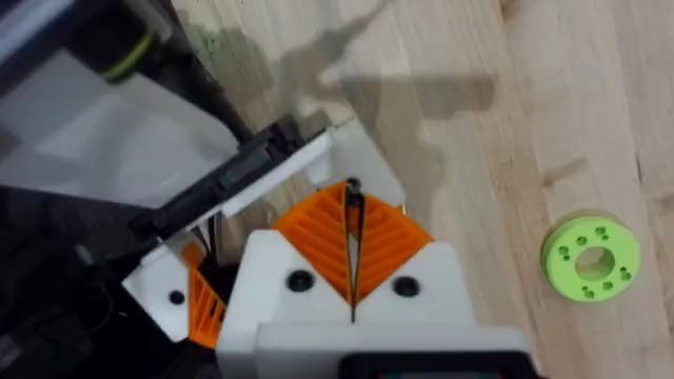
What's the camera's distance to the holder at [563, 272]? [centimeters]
38.5 cm
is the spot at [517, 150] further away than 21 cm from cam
Yes
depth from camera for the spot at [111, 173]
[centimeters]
15.7 cm
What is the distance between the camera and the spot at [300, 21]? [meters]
0.364 m
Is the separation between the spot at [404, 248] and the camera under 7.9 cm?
No
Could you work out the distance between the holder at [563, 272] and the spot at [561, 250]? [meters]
0.022 m
